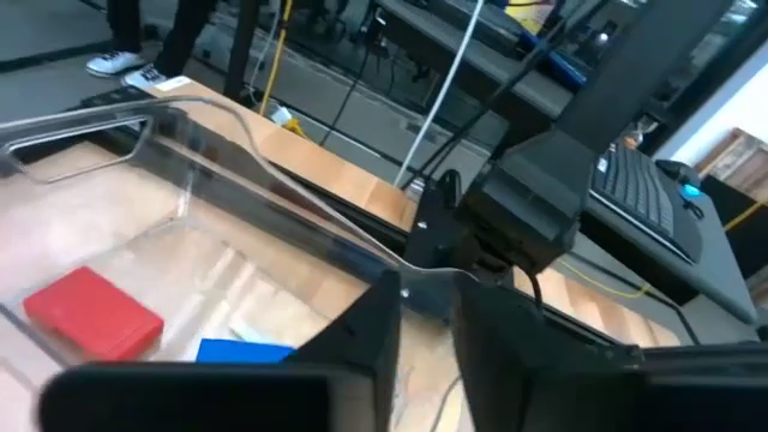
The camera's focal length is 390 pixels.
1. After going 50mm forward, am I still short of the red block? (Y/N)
Y
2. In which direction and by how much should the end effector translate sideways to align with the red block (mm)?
Left by 182mm
